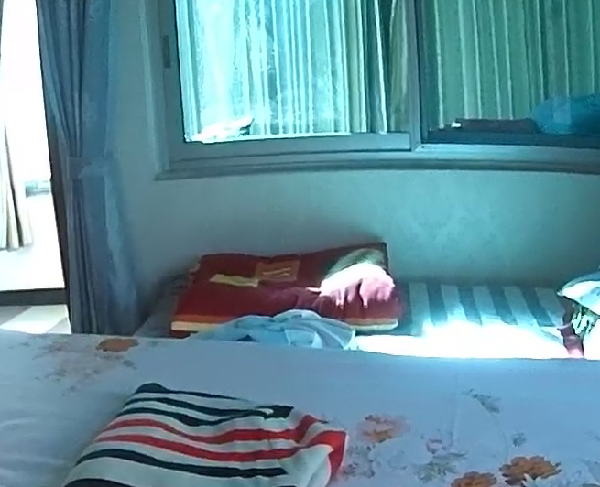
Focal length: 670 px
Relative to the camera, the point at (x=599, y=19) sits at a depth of 218.4 cm.
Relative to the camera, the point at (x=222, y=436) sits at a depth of 62.6 cm.
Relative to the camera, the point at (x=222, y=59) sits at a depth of 235.1 cm.
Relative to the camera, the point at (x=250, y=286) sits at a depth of 194.9 cm.
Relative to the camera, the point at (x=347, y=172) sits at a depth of 226.9 cm.
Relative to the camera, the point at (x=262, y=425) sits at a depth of 64.1 cm.
